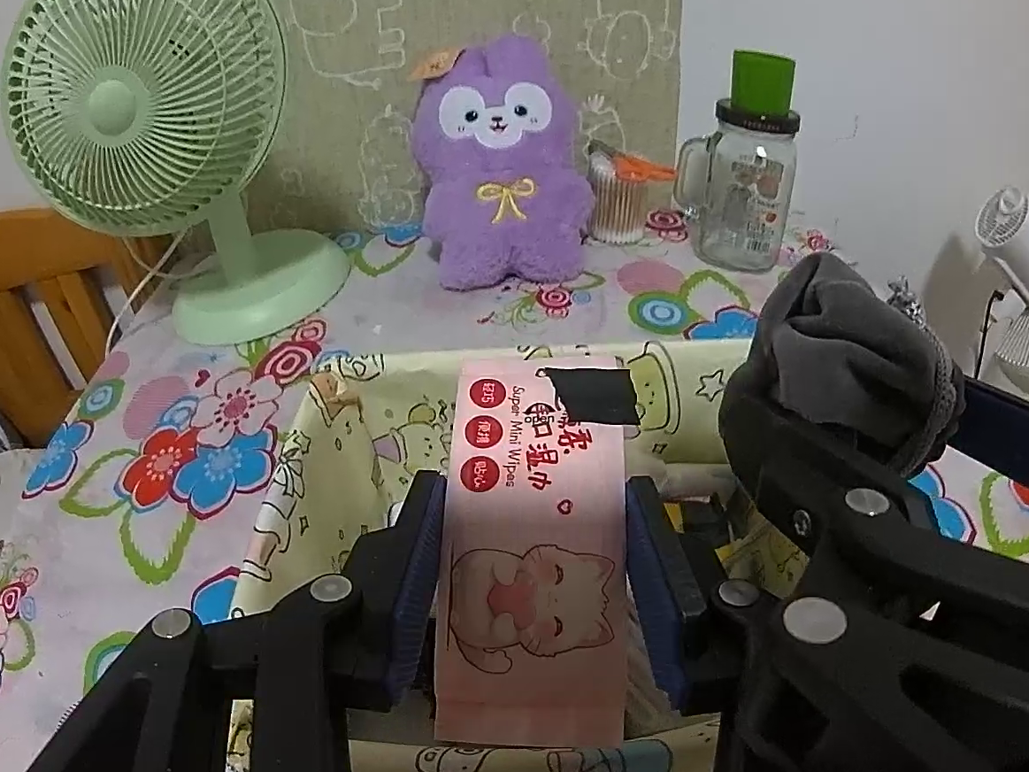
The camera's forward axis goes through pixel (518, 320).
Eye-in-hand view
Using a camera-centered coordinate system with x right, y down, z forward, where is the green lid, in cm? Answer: [17.9, -19.8, 35.9]
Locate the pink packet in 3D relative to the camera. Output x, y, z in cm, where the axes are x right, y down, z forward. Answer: [0.0, 6.2, 9.8]
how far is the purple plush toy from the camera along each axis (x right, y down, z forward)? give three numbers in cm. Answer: [-2.5, -16.8, 39.9]
